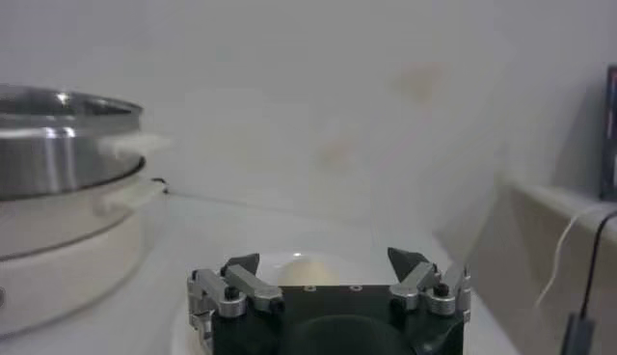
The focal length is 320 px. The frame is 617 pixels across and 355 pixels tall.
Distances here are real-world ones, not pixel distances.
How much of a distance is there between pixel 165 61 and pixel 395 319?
2.273ft

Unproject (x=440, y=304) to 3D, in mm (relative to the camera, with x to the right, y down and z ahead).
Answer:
(61, 57, 149)

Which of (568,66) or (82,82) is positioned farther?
(82,82)

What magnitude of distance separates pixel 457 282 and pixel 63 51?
848mm

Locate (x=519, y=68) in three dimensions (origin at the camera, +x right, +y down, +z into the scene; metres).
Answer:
(0.398, -0.220, 0.601)

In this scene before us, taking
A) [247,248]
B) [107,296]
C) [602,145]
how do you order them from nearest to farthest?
[107,296] → [247,248] → [602,145]

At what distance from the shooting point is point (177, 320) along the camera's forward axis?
35.8 centimetres

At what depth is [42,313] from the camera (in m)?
0.292

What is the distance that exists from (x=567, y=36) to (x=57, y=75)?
1.023 m

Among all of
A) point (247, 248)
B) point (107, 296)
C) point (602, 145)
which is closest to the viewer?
point (107, 296)

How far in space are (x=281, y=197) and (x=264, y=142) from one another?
12.4 cm

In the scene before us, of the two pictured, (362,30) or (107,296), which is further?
(362,30)

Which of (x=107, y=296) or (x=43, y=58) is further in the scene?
(x=43, y=58)

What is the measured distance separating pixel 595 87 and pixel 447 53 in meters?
0.291

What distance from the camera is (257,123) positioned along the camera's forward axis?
2.173 feet

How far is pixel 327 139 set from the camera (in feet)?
2.166

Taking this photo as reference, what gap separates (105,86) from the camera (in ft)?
2.210

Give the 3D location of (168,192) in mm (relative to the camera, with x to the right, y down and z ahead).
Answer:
(-293, 19, 651)

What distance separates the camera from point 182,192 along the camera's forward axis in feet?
2.209

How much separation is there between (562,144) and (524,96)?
0.128 meters

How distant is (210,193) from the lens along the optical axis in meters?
0.702

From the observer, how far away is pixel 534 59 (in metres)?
0.595

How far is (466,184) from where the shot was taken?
0.669 m
